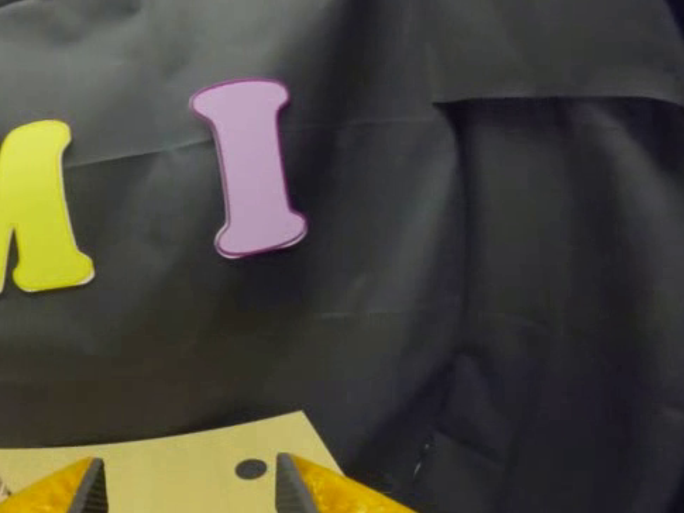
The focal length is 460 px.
Tell me which of point (440, 458) and point (367, 159) is more distant from the lens.
point (440, 458)

Please report the distance between the lens and point (432, 354). Report lengths in millimeters.
955 millimeters

If I'm looking through this camera, how far away is point (120, 41)? Report lengths in millimeters.
613 millimeters

Tell me the distance between the camera and point (357, 264). Report lengths in millimeters.
839 millimeters

how far apart point (440, 458) and point (432, 354)
Report lengths in millimeters.
388 millimeters

If you measured straight from point (43, 462) to point (357, 264) with a ruler, what would you get? Report lengths in millimeters.
729 millimeters

Report the depth value at point (43, 462). Report lengths in millimeters.
594 millimeters

